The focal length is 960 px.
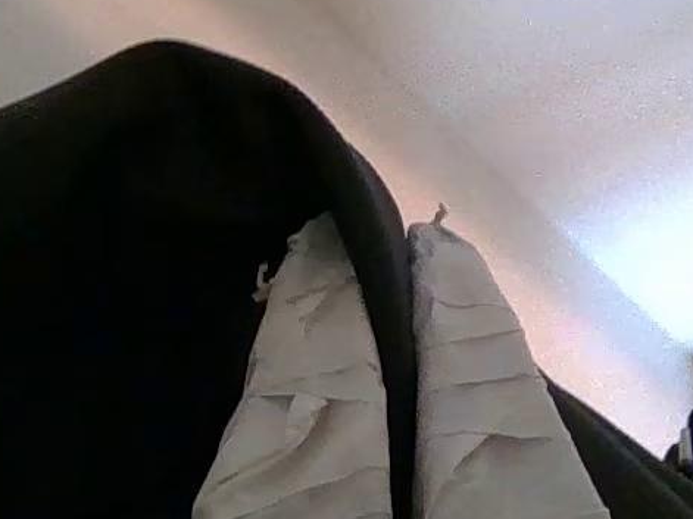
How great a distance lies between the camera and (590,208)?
2.162 feet

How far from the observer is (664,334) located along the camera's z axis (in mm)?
796

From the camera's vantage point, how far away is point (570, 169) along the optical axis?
24.57 inches

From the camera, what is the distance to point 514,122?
586mm

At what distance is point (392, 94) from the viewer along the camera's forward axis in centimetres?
55.2
